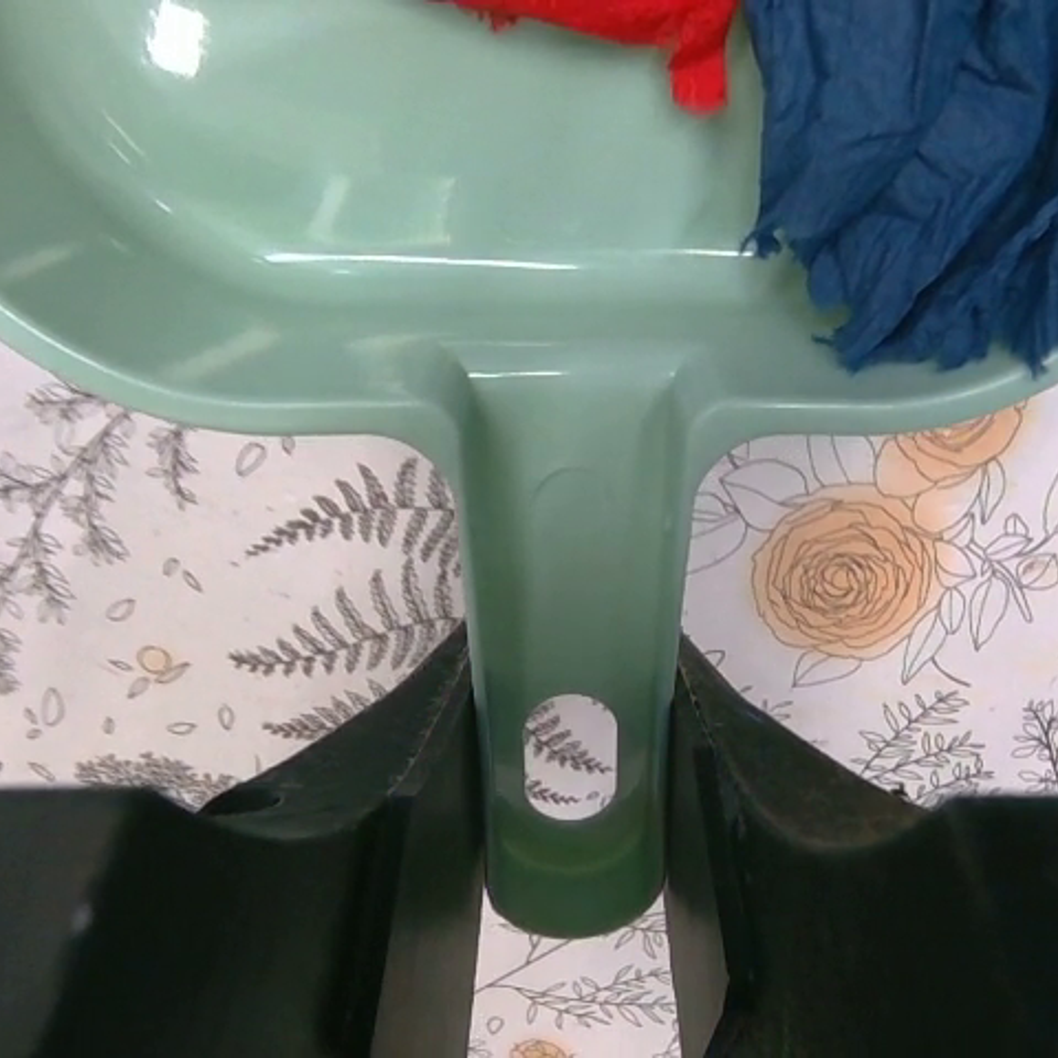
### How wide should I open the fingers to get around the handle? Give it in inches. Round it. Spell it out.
One inch

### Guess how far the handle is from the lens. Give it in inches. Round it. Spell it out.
Four inches

